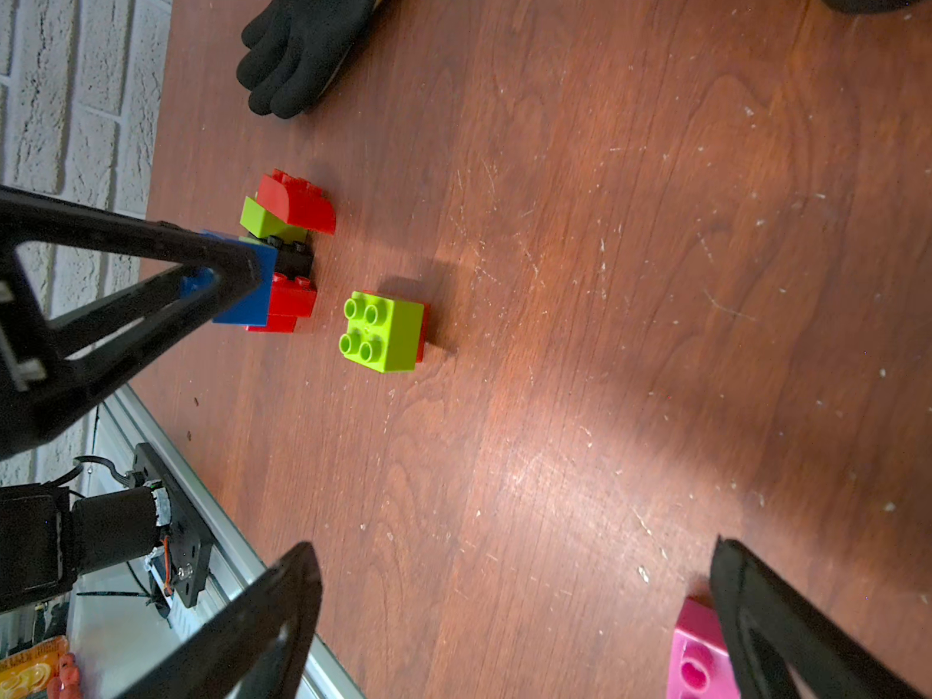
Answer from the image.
### How wide must the gripper open to fit around the lime green lego brick at (379, 341)?
3.5 centimeters

### How far is the lime green lego brick at (379, 341) from me, looking through this camera?
18.4 centimeters

